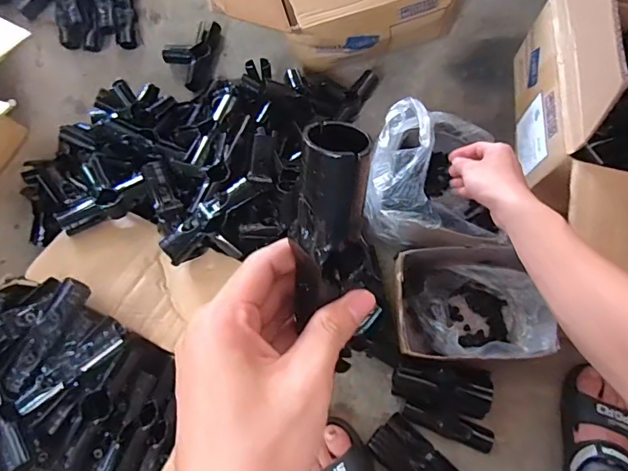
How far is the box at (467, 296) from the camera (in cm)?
66.4
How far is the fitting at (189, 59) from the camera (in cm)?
83.2
